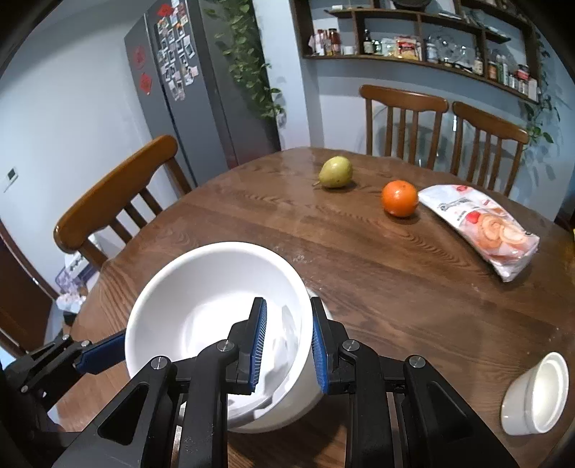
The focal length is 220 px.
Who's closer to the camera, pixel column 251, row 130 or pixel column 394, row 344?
Pixel column 394, row 344.
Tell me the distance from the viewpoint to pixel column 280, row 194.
Approx. 40.7 cm.
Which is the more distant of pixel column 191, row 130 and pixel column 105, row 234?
Pixel column 105, row 234.
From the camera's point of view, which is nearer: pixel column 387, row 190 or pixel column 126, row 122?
Pixel column 387, row 190.
